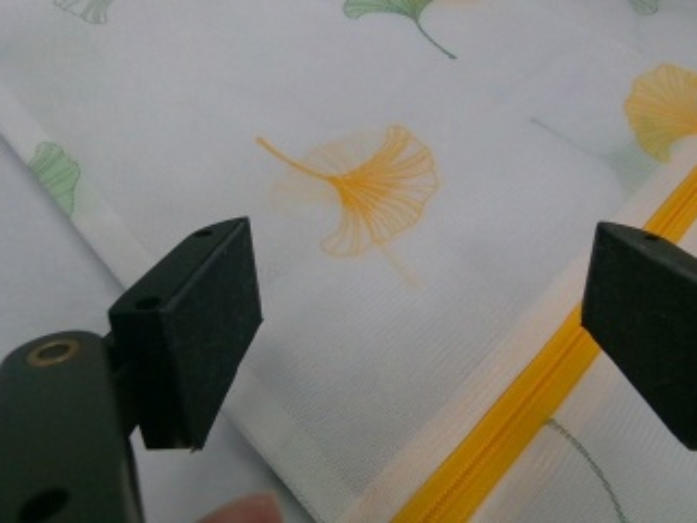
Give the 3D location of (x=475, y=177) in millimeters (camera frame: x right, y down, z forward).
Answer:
(43, -28, 154)

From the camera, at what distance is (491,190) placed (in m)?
0.152

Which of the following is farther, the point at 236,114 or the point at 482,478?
the point at 236,114

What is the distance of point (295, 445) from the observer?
0.367 feet

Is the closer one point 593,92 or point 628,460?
point 628,460

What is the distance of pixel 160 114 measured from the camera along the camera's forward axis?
16.3cm

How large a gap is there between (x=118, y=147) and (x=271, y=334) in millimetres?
82

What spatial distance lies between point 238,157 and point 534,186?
0.321ft

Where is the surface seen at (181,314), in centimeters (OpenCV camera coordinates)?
(-2.5, 0.8, 7.3)

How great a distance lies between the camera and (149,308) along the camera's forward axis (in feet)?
0.240

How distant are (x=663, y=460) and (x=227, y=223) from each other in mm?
119

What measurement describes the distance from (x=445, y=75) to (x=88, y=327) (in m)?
0.146

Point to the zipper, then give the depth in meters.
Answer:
[536, 393], 0.119 meters

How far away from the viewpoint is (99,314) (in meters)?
0.127

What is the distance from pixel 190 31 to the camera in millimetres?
185

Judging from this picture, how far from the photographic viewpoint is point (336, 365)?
0.122 meters

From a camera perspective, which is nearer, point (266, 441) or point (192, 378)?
point (192, 378)

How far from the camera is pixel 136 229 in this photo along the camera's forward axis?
141mm
